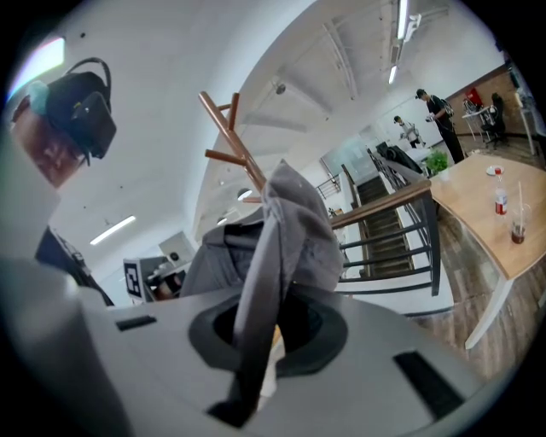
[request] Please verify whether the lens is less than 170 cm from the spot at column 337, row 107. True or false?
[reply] False.
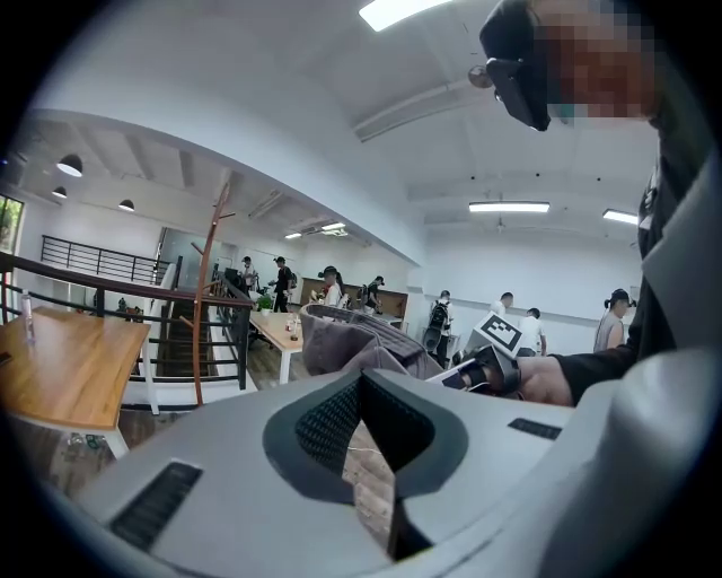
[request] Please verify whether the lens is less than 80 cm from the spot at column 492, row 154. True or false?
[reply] False.
